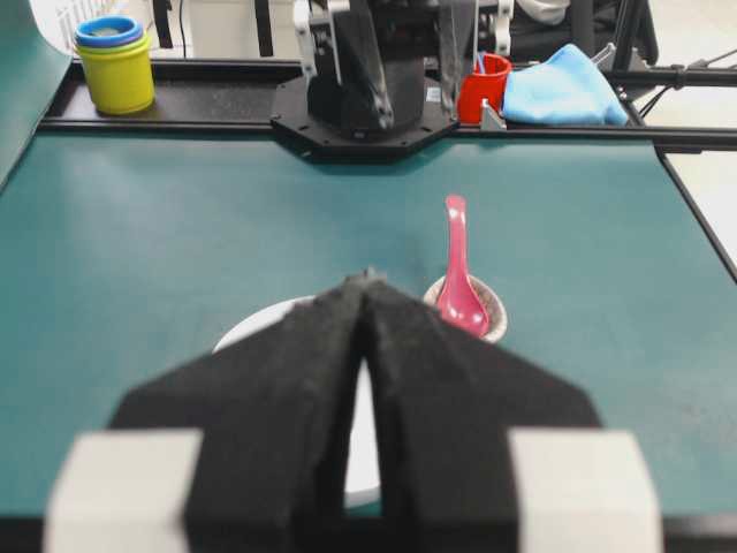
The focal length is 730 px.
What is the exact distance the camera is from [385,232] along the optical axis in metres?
0.67

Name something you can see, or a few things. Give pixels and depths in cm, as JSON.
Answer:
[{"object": "red cup", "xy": [484, 86], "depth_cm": 82.5}, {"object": "blue cloth", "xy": [564, 86], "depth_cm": 88.4}]

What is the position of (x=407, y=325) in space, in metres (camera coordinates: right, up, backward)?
(0.007, -0.007, -0.094)

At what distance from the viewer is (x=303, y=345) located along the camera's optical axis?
0.09 m

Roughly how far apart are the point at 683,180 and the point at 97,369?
613 millimetres

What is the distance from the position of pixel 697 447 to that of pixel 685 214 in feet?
0.96

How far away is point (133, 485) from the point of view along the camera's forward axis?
62 millimetres

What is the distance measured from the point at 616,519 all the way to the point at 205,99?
0.87m

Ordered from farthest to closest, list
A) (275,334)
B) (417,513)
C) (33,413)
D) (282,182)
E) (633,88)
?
(633,88)
(282,182)
(33,413)
(275,334)
(417,513)

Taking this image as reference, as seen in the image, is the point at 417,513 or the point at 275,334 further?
the point at 275,334

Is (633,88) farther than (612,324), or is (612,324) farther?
(633,88)

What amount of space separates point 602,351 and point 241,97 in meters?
0.54

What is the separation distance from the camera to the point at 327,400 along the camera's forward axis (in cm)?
7.9

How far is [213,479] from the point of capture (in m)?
0.06

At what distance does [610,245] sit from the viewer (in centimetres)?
65.7

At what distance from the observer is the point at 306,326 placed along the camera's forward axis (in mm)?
94

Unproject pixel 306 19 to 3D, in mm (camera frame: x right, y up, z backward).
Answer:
(-34, 175, -508)

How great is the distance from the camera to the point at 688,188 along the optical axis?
782 millimetres
